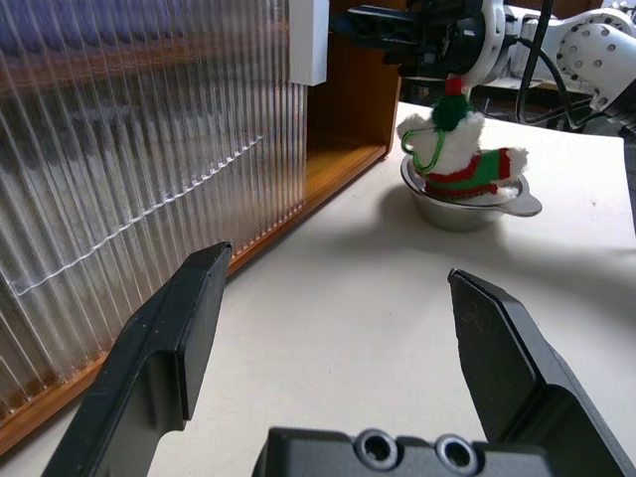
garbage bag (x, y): garbage bag not found
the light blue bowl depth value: no light blue bowl in view
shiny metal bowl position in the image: (468,210)
